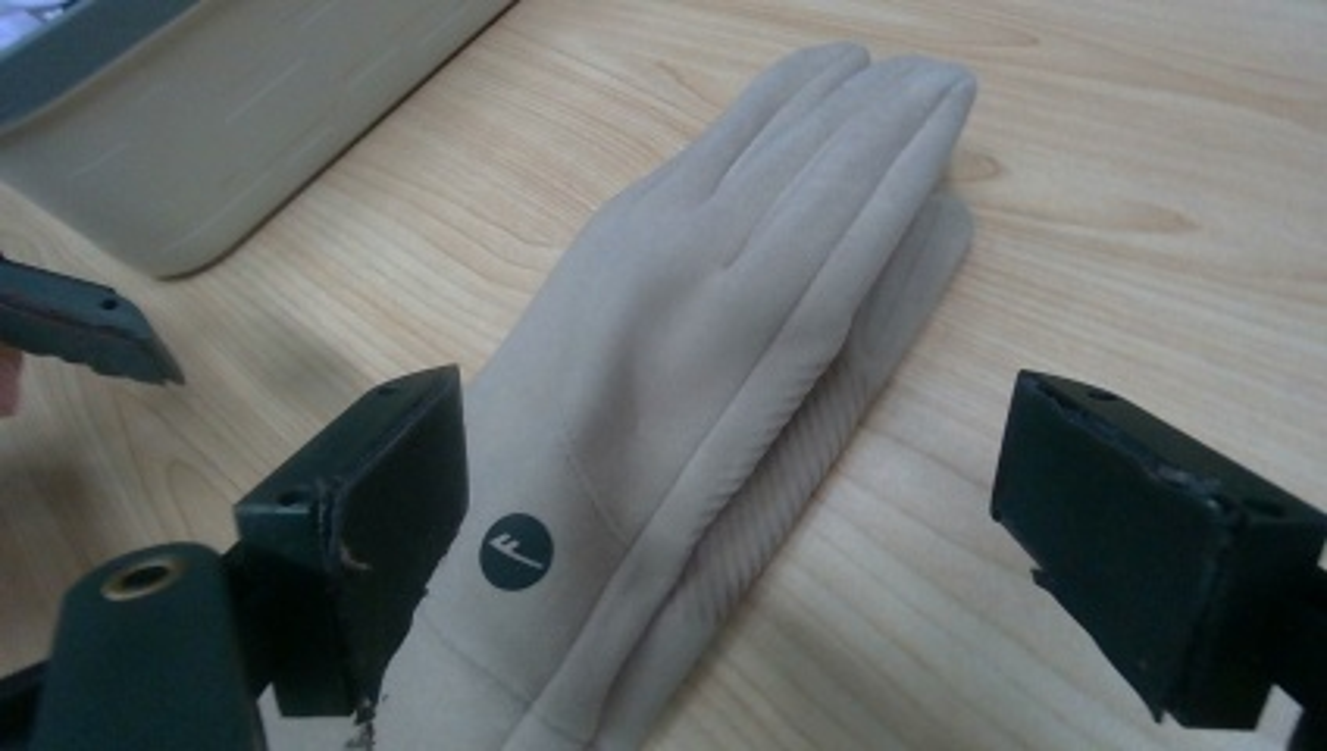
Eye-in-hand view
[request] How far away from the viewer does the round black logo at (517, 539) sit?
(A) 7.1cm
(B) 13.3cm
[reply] B
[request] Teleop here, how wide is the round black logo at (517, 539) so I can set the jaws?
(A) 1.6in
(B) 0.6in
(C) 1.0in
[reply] B
